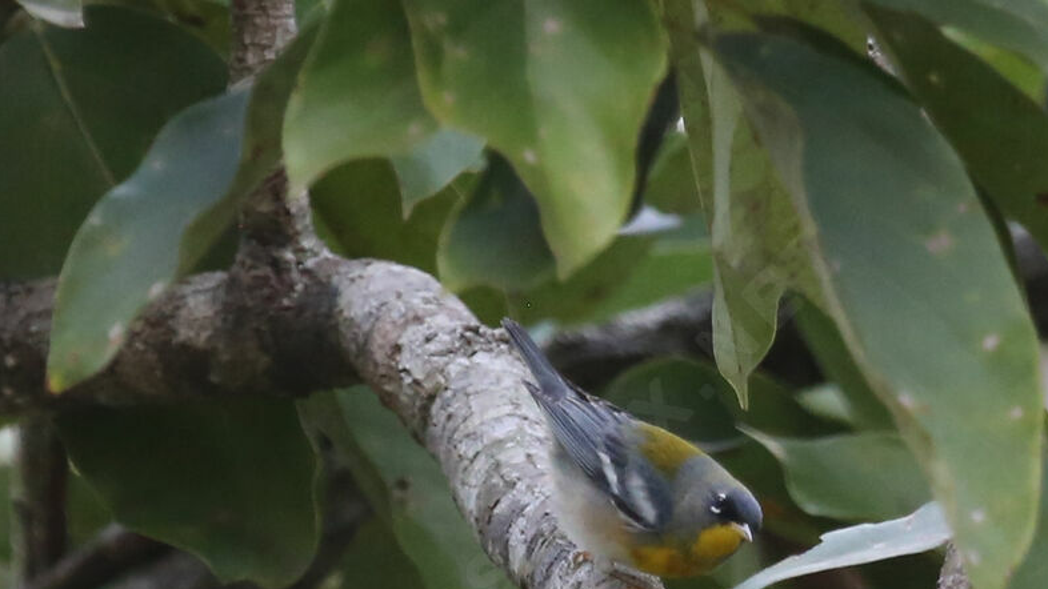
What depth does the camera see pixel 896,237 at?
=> around 0.614 m
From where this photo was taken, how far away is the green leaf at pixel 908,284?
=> around 0.609 m
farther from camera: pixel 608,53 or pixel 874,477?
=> pixel 874,477
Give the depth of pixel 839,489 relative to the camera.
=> around 0.977 m
